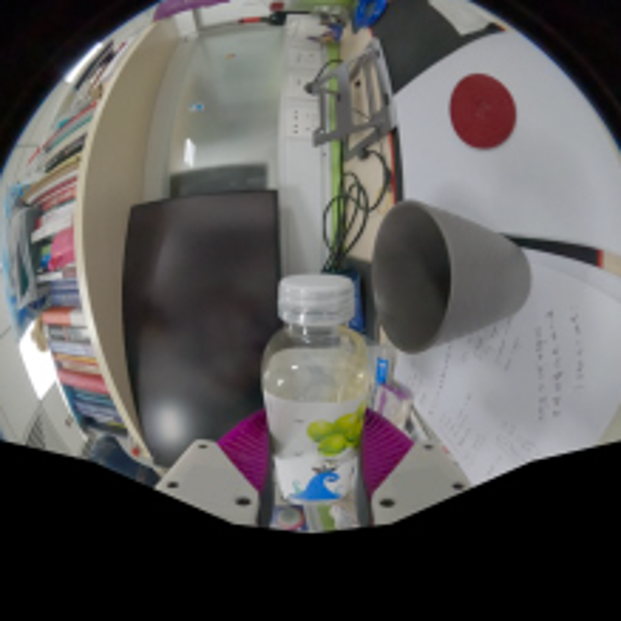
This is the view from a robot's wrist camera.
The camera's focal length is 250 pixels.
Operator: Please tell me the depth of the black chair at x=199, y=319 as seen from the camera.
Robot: 0.480 m
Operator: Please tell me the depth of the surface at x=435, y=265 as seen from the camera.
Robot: 0.194 m
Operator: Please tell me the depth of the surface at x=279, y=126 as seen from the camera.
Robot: 0.516 m
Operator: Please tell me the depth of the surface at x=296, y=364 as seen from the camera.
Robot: 0.099 m
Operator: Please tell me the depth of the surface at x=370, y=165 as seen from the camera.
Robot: 0.430 m
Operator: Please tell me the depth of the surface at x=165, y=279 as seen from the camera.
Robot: 0.465 m
